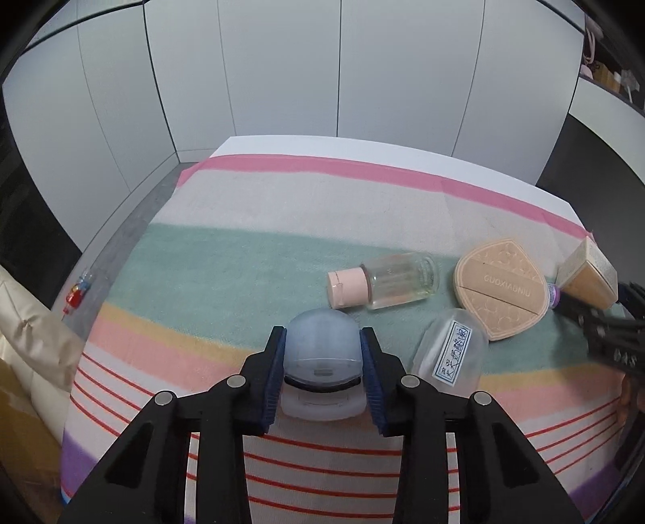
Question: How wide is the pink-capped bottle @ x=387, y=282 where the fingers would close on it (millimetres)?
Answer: 27 mm

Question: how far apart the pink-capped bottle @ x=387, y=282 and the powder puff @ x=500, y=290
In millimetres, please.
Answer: 73 mm

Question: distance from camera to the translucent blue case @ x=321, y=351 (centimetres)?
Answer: 11.2 cm

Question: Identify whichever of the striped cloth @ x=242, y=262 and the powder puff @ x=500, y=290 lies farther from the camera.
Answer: the striped cloth

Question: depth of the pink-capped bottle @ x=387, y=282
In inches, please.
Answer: 5.1 in

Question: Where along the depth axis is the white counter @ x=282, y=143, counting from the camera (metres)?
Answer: 0.257 m

